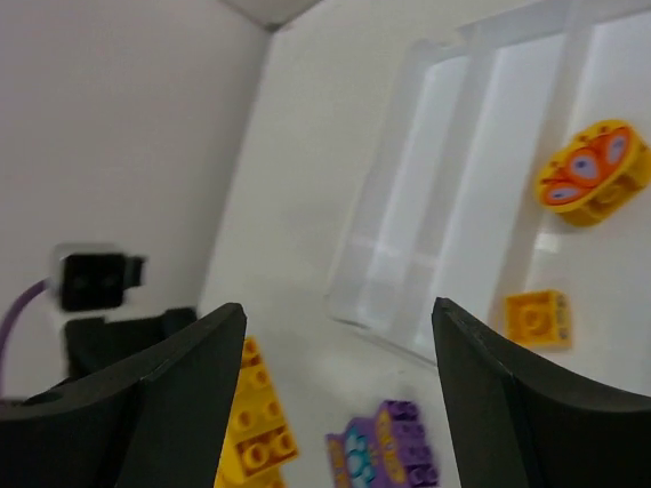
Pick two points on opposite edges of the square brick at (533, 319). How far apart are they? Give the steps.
Physical size ≈ 3.9 cm
Edge pixels: (504, 319), (571, 319)
Size in the image = 571 - 504 = 67 px
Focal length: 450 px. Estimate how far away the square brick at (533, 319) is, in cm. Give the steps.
Depth = focal length * physical size / size in the image = 450 * 3.9 / 67 = 26.2 cm
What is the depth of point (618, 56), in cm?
29.4
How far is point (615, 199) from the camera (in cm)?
26.7
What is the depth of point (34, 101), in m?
0.639
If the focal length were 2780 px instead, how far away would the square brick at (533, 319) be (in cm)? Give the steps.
Depth = focal length * physical size / size in the image = 2780 * 3.9 / 67 = 161.8 cm
